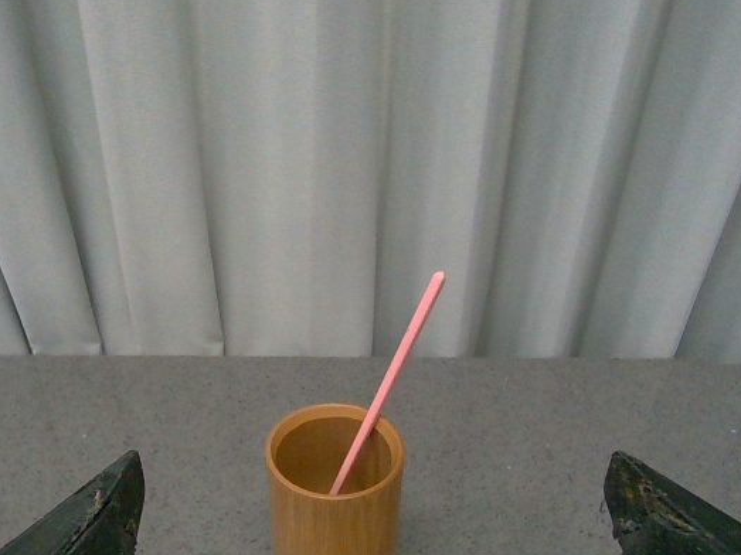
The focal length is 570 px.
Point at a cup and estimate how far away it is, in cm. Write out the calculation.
Location: (333, 541)
Endpoints: (272, 521), (397, 521)
Size in the image = 397 − 272 = 125 px
Real size ≈ 7.2 cm
Depth = focal length × real size ÷ size in the image = 570 × 7.2 ÷ 125 = 32.8 cm
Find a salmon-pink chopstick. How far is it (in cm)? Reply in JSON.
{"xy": [437, 282], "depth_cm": 32.5}
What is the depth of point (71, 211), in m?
0.58
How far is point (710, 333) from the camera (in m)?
0.66
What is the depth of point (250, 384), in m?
0.59
